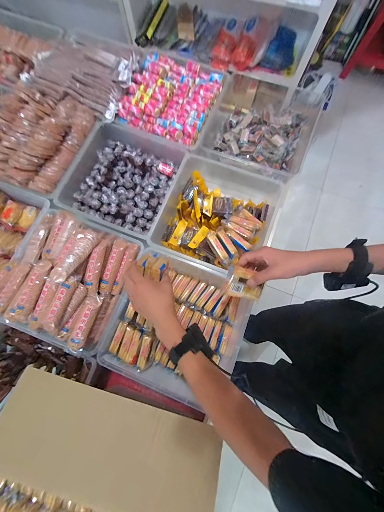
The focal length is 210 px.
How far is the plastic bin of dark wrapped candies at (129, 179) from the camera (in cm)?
61.8
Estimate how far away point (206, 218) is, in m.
0.555
